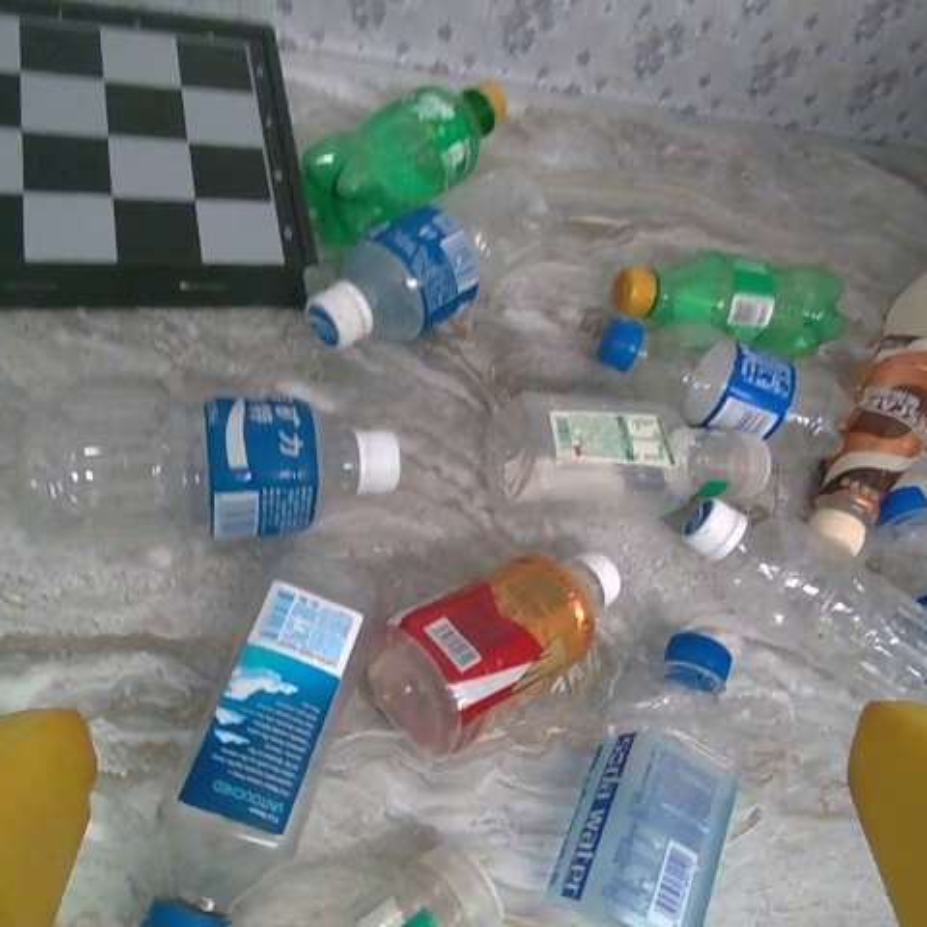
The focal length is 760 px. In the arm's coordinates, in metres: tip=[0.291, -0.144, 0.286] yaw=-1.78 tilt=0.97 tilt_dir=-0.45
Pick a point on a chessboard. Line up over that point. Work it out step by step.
Chessboard: at (51, 153)
Going straight down, the gripper lands at: (275, 821)
Error right in the image ≈ -0.145 m
Error up in the image ≈ 0.301 m
Image right, in the arm's axes = (cos(yaw), sin(yaw)) = (cos(-1.78), sin(-1.78)) = (-0.208, -0.978)
Image up, in the arm's axes = (-sin(yaw), cos(yaw)) = (0.978, -0.208)
Move = error right · image right + error up · image up = -0.145 · (-0.208, -0.978) + 0.301 · (0.978, -0.208) = (0.325, 0.079) m
Goal = tip + move = (0.291, -0.144) + (0.325, 0.079) = (0.616, -0.065) m
Length of the move = √(0.325² + 0.079²) = 0.334 m
Lined up before the move (within 0.02 m)? 0.334 ≥ 0.02, so no
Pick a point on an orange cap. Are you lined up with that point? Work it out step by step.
Orange cap: at (634, 290)
Going straight down, the gripper lands at: (275, 821)
Error right in the image ≈ 0.185 m
Error up in the image ≈ 0.301 m
Image right, in the arm's axes = (cos(yaw), sin(yaw)) = (cos(-1.78), sin(-1.78)) = (-0.208, -0.978)
Image up, in the arm's axes = (-sin(yaw), cos(yaw)) = (0.978, -0.208)
Move = error right · image right + error up · image up = 0.185 · (-0.208, -0.978) + 0.301 · (0.978, -0.208) = (0.256, -0.244) m
Goal = tip + move = (0.291, -0.144) + (0.256, -0.244) = (0.547, -0.388) m
Length of the move = √(0.256² + (-0.244)²) = 0.354 m
Lined up (within 0.02 m)? 0.354 ≥ 0.02, so no
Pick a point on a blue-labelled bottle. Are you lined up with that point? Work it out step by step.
Blue-labelled bottle: at (647, 831)
Going straight down, the gripper lands at: (275, 821)
Error right in the image ≈ 0.154 m
Error up in the image ≈ -0.001 m
Image right, in the arm's axes = (cos(yaw), sin(yaw)) = (cos(-1.78), sin(-1.78)) = (-0.208, -0.978)
Image up, in the arm's axes = (-sin(yaw), cos(yaw)) = (0.978, -0.208)
Move = error right · image right + error up · image up = 0.154 · (-0.208, -0.978) + (-0.001) · (0.978, -0.208) = (-0.033, -0.150) m
Goal = tip + move = (0.291, -0.144) + (-0.033, -0.150) = (0.258, -0.294) m
Length of the move = √((-0.033)² + (-0.150)²) = 0.154 m
Lined up (within 0.02 m)? 0.154 ≥ 0.02, so no
